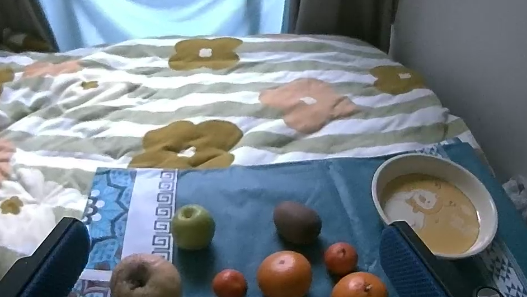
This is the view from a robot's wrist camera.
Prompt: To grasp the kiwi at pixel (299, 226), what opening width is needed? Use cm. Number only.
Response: 6.0

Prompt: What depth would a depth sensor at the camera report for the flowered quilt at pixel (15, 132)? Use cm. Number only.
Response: 88.7

